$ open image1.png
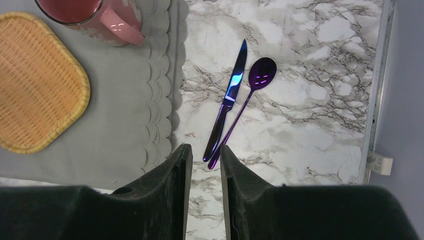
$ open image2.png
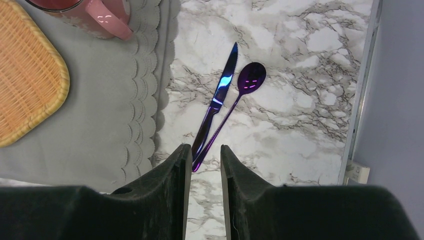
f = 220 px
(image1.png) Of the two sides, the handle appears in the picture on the left.
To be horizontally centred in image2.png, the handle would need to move right.
